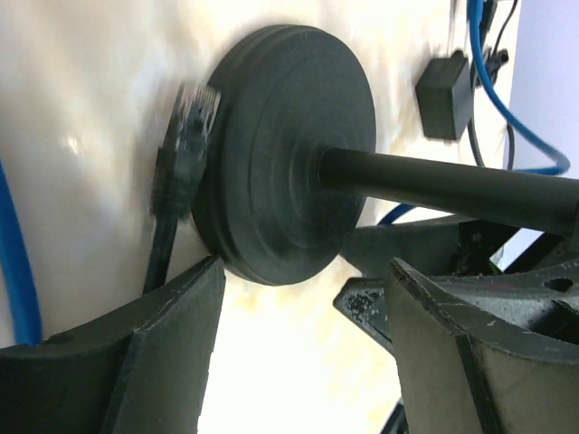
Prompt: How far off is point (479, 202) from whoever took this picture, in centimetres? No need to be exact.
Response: It's roughly 12 cm from the lens.

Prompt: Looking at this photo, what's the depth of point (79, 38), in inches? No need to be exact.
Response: That's 4 in.

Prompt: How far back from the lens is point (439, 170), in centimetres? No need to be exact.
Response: Depth: 13 cm.

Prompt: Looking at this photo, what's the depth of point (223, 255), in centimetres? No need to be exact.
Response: I'd say 14 cm.

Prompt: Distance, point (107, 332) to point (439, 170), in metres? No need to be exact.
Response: It comes to 0.11 m.

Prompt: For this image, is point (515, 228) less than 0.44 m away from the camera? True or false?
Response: true

